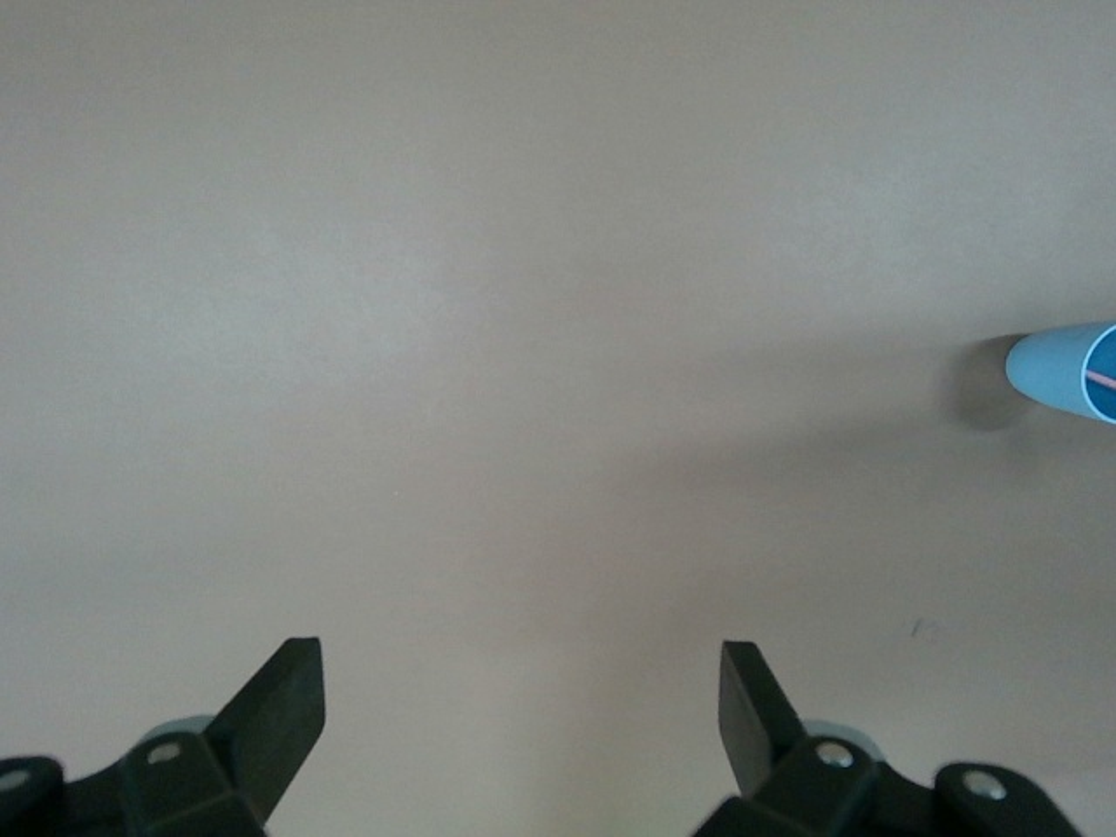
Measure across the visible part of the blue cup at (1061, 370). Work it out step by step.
Real span ≈ 6.4 cm
Edge pixels: (1061, 328), (1061, 408)
Span in pixels = 408 - 328 = 80 px
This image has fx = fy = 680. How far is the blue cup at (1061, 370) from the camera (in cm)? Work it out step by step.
Depth = focal length * real span / span in pixels = 680 * 6.4 / 80 = 54.4 cm
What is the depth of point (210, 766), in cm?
10.7
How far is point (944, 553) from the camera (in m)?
0.61
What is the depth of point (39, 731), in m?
0.63
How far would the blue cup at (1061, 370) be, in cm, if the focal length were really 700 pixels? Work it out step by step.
Depth = focal length * real span / span in pixels = 700 * 6.4 / 80 = 56.0 cm
